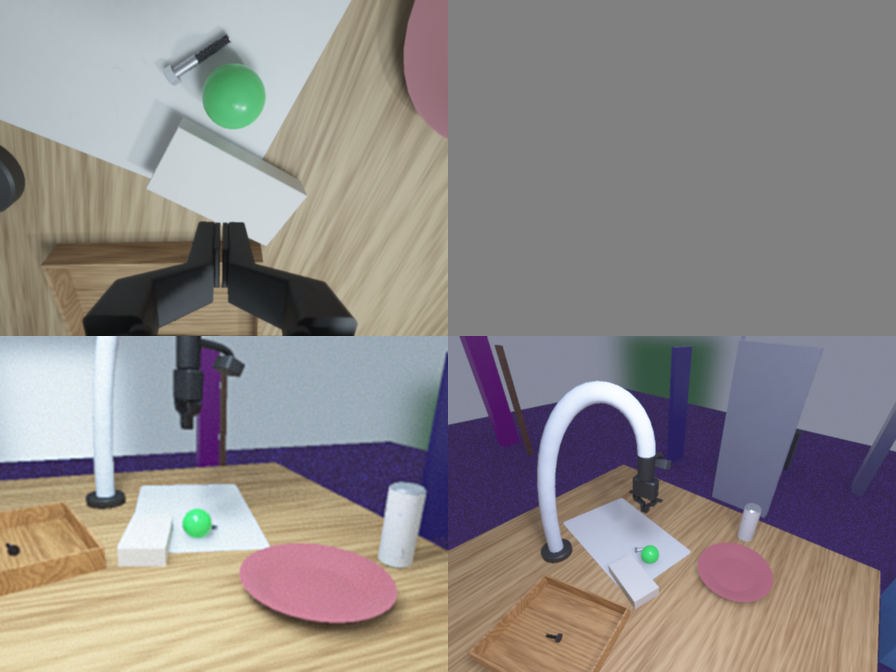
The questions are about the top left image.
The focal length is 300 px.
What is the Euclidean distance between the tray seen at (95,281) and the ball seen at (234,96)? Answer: 323 mm
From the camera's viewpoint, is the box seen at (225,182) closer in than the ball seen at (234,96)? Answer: no
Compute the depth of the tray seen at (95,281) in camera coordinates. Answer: 402 mm
